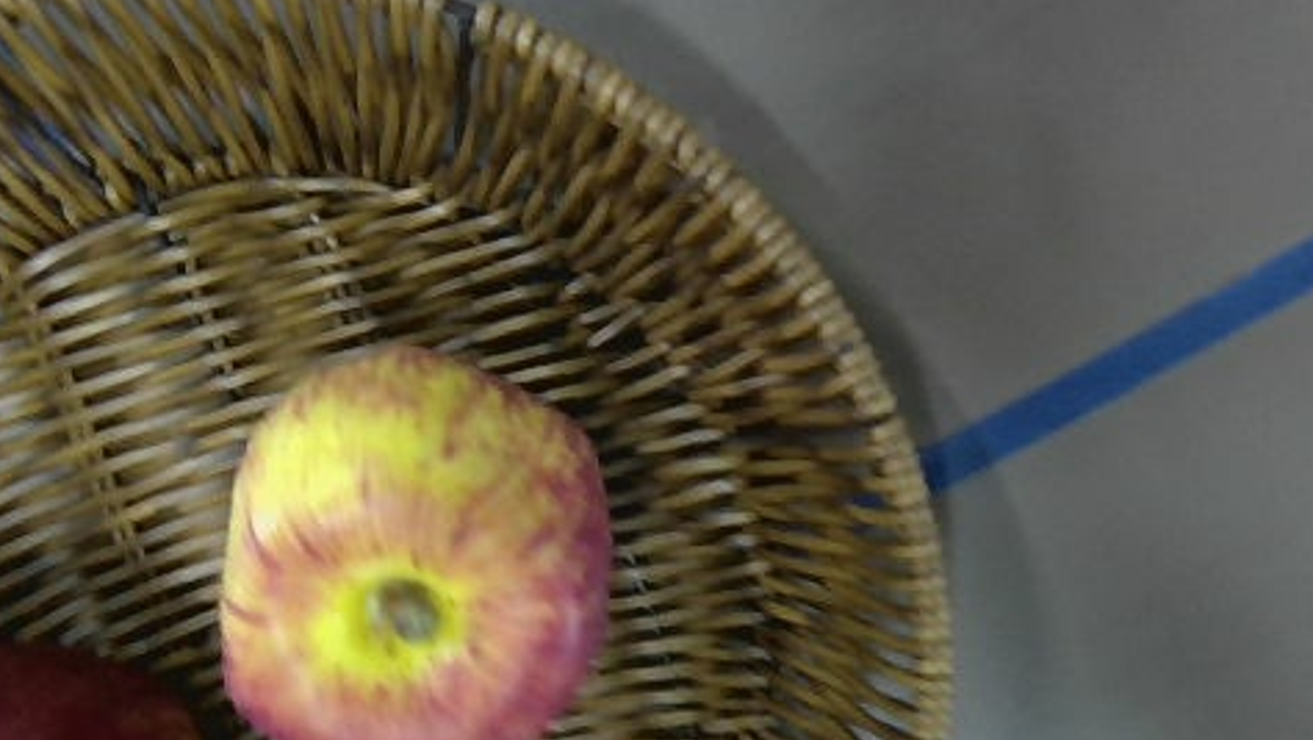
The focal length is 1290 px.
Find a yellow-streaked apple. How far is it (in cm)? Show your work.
Pixel: (416, 558)
Edges: (229, 546), (608, 593)
Apparent size = sqrt((608 - 229)^2 + (593 - 546)^2) = 382 px
Actual size: about 6.6 cm
Distance = focal length * actual size / apparent size = 1290 * 6.6 / 382 = 22.3 cm
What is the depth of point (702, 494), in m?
0.274
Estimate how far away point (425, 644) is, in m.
0.223
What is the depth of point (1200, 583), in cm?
28.6
